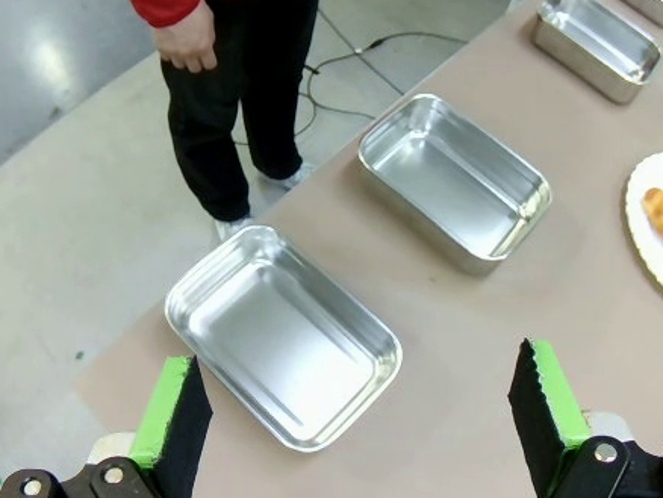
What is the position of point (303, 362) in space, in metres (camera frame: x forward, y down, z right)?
(0.489, 0.103, -0.025)

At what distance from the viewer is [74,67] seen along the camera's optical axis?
1.770 m

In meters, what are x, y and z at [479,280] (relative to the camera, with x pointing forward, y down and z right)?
(0.541, 0.033, 0.149)

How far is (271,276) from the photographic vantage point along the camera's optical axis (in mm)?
513

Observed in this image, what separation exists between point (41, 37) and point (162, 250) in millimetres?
1104

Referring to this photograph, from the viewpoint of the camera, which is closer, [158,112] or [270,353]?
[270,353]

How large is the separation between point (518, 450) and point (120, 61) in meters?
1.829

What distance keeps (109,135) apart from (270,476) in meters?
1.488

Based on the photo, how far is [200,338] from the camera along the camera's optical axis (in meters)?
0.487

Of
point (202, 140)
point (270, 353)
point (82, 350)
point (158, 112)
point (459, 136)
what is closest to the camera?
point (270, 353)

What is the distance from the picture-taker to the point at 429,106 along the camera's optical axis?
57.1 centimetres

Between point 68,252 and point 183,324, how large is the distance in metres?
1.185

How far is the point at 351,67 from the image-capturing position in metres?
1.831

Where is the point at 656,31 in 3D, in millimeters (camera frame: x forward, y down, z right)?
(758, -356, 548)

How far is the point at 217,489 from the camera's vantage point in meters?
0.436

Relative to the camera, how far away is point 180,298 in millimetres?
457

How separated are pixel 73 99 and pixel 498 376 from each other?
5.648ft

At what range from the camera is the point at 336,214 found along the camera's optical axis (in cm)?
56.0

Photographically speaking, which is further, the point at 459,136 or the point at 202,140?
the point at 202,140

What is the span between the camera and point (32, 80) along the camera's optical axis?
1.734 m

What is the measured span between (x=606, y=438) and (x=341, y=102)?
5.728 feet

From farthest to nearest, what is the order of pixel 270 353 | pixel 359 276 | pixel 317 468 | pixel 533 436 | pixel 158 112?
pixel 158 112
pixel 359 276
pixel 270 353
pixel 317 468
pixel 533 436

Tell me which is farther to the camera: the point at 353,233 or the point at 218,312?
the point at 353,233
